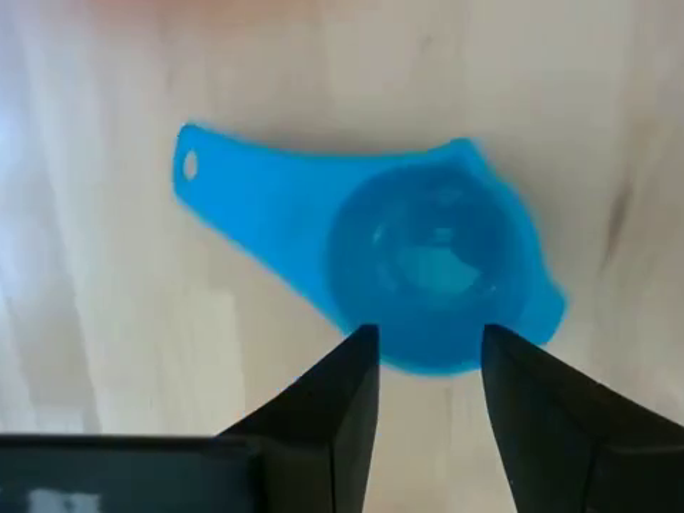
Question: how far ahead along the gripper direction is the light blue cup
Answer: ~56 millimeters

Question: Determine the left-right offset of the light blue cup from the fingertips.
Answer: Left: 7 millimeters

